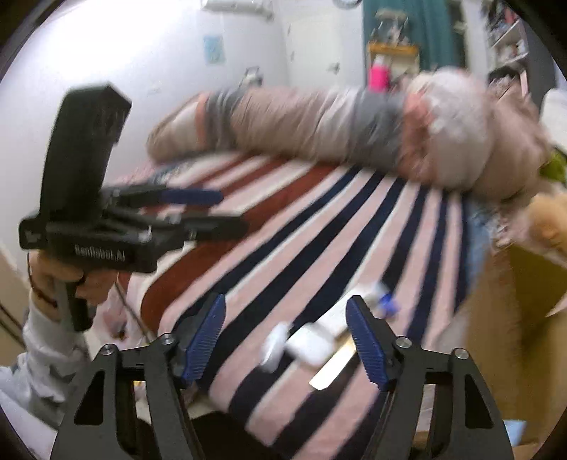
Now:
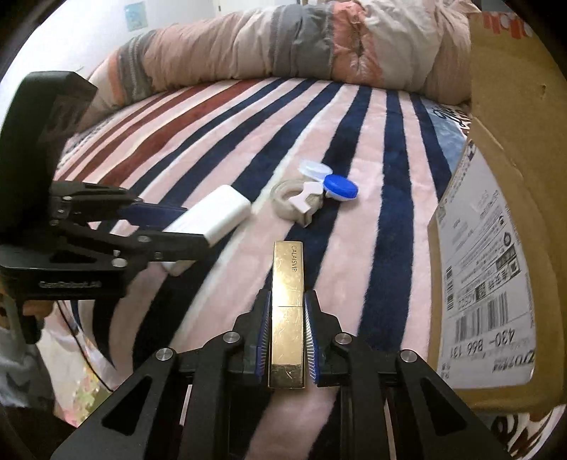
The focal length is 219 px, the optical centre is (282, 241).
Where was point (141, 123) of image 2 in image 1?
[230, 189]
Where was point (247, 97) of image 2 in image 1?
[327, 191]
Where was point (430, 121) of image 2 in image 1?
[466, 235]
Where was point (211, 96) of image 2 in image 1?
[294, 178]
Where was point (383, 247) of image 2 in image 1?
hidden
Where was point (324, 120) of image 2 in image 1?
[385, 236]
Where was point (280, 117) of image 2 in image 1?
[353, 227]
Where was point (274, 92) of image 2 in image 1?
[349, 188]
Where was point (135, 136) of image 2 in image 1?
[227, 204]
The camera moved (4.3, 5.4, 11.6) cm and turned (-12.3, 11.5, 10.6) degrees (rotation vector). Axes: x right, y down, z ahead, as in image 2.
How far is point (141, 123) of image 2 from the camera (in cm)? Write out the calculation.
In image 1: (230, 189)
Lens distortion: too large to triangulate
Estimated depth ≈ 36.3 cm
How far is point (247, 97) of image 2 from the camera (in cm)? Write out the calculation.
In image 1: (327, 191)
Lens distortion: too large to triangulate
Estimated depth ≈ 37.3 cm
